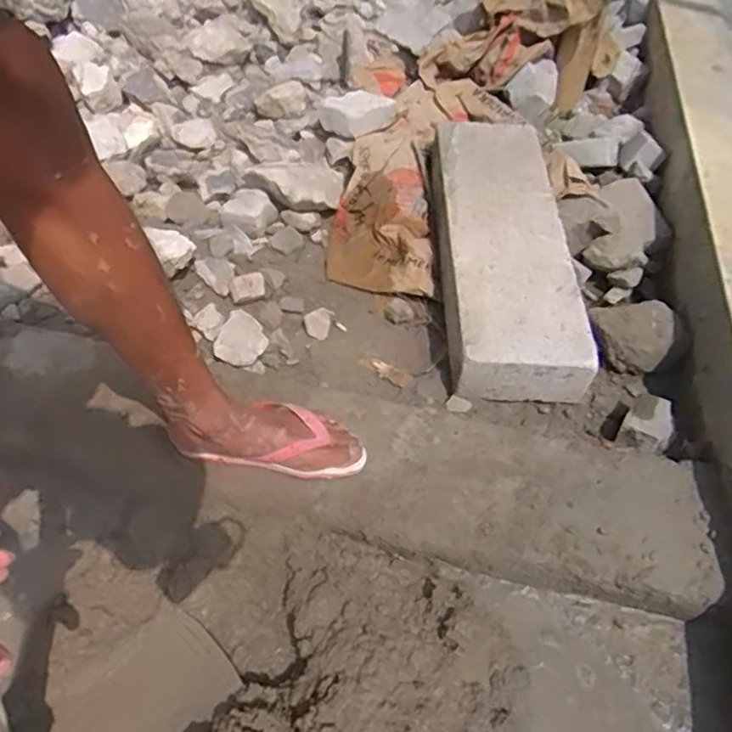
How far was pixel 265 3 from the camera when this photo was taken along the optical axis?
4.807 feet

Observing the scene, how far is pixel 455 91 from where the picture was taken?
1373mm

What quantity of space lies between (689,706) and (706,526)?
206mm

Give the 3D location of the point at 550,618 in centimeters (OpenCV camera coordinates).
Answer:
(22.6, 30.9, 76.4)

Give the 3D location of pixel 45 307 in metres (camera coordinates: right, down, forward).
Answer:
(-0.535, -0.097, 1.043)

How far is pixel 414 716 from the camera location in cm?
61.6

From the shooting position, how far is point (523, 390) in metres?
0.934

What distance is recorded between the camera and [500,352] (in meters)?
0.881

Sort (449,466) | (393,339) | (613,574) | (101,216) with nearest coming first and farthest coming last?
1. (101,216)
2. (613,574)
3. (449,466)
4. (393,339)

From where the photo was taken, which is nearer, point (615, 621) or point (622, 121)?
point (615, 621)

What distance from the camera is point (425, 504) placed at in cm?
79.0

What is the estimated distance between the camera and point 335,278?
3.745 feet

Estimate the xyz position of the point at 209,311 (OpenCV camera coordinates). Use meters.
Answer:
(-0.262, -0.091, 1.043)

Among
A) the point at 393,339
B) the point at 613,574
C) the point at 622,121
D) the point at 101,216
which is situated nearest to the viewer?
the point at 101,216

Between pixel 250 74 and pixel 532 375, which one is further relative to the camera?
pixel 250 74

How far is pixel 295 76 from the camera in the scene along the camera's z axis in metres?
1.425

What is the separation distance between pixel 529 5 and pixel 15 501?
1523 mm

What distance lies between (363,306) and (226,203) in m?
0.334

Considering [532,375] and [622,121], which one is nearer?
[532,375]

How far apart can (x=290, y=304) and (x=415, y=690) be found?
639 millimetres

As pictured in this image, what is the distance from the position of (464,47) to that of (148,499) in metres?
1.231

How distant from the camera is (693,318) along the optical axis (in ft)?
3.352

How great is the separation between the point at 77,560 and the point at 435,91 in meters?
1.167
